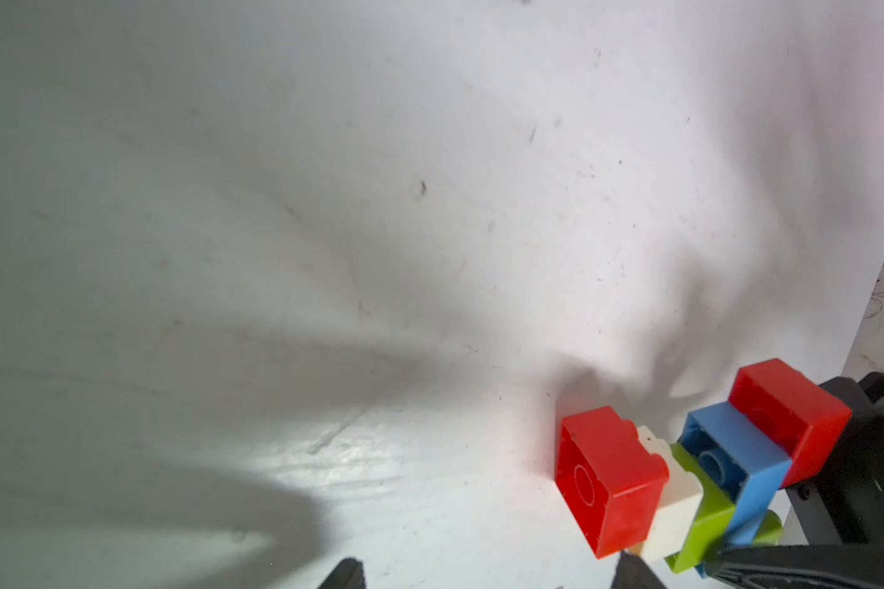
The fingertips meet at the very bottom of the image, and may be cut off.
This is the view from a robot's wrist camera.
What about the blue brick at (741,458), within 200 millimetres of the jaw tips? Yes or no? Yes
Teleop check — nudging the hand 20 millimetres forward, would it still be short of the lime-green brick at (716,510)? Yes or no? Yes
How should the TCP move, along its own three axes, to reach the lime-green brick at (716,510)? 79 millimetres to the right; 31 millimetres down; 46 millimetres forward
